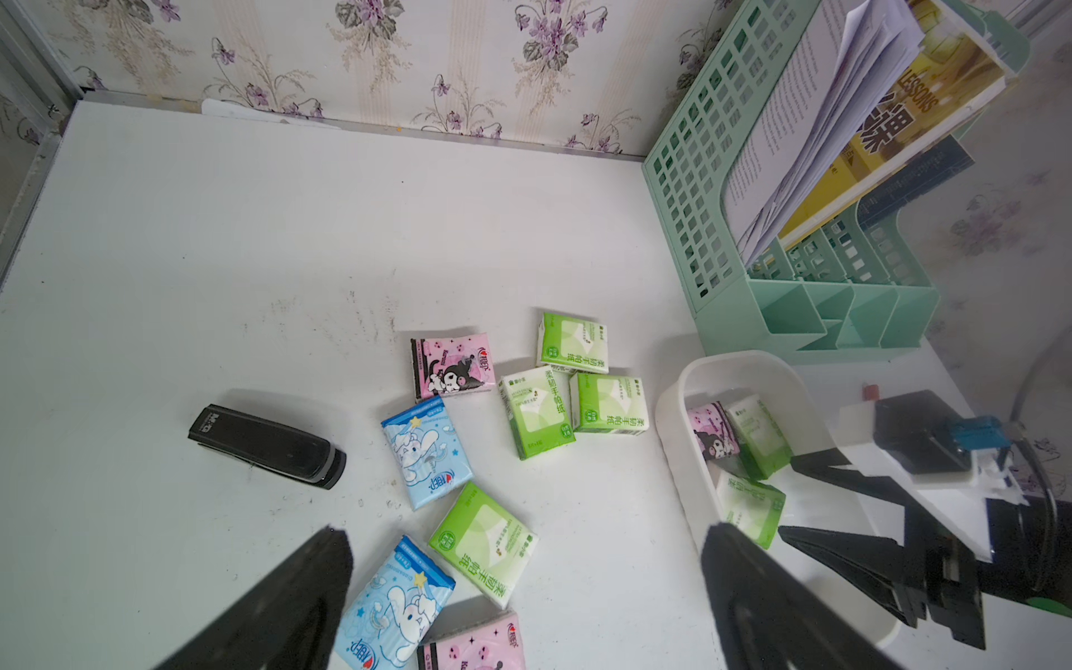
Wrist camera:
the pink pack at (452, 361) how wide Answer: The span of the pink pack at (452, 361) from edge to edge is 1.9 inches.
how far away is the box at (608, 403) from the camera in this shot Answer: The estimated depth of the box at (608, 403) from the camera is 14.7 inches.
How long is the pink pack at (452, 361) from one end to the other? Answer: In real life, the pink pack at (452, 361) is about 2.8 inches long.
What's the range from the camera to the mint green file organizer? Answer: In this image, the depth of the mint green file organizer is roughly 18.2 inches.
